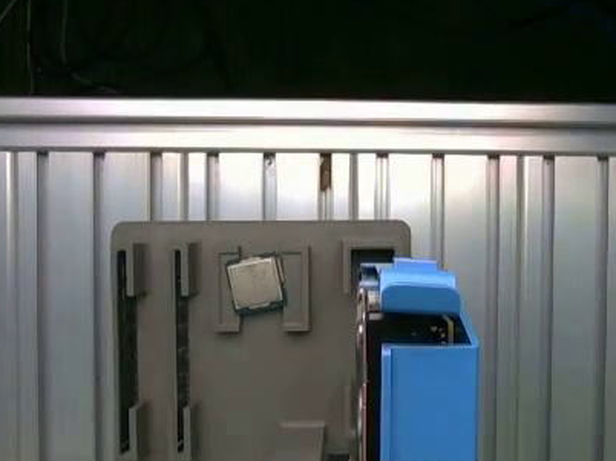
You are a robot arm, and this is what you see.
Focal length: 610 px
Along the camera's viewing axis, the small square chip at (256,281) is 41.0 centimetres out.
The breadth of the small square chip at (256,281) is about 3.5 centimetres.
